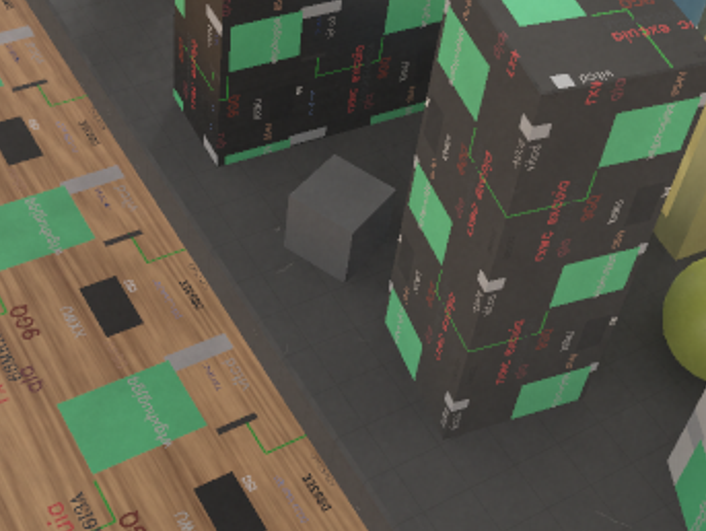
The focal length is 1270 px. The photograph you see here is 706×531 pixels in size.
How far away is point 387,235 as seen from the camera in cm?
66.5

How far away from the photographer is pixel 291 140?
0.696 m

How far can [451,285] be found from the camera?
1.756 ft

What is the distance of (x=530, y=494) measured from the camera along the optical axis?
57.2 cm

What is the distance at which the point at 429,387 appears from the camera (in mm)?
588

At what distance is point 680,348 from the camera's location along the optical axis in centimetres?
60.2
